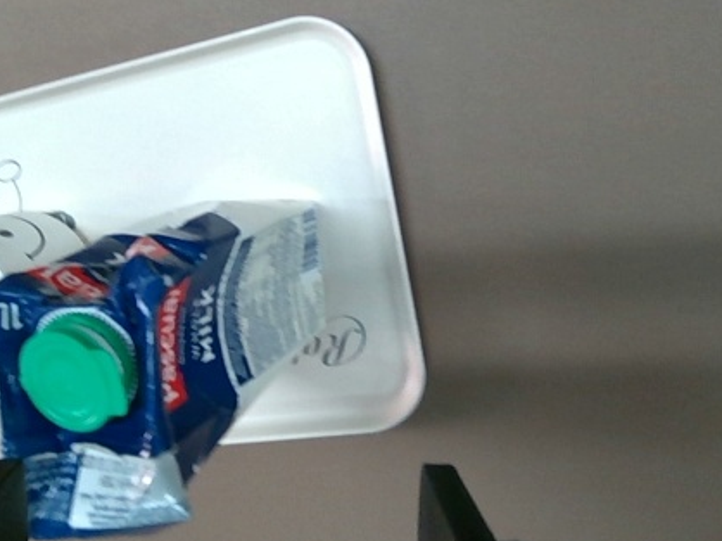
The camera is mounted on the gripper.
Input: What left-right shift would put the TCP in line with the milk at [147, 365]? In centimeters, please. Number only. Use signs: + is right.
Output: -2.4
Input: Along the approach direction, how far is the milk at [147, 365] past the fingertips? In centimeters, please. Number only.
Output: 2.4
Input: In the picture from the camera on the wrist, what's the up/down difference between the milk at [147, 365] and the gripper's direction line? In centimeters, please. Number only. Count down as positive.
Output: -2.2
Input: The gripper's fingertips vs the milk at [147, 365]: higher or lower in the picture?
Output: lower
